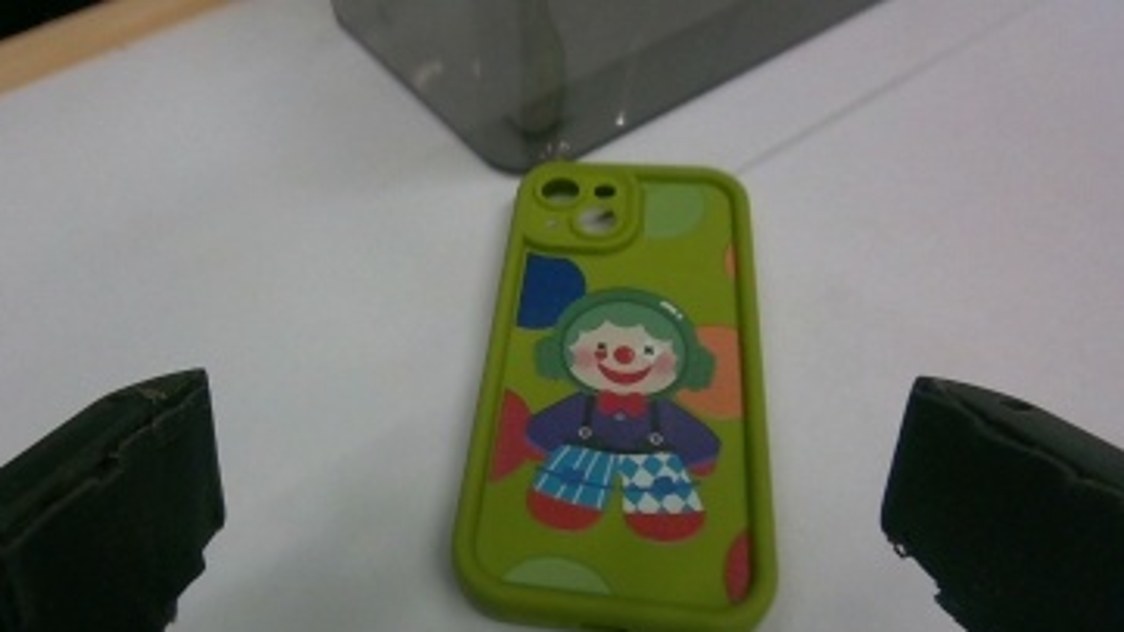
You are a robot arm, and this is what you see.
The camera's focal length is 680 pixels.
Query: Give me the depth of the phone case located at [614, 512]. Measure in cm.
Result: Depth: 16.4 cm.
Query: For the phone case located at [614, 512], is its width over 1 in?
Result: Yes
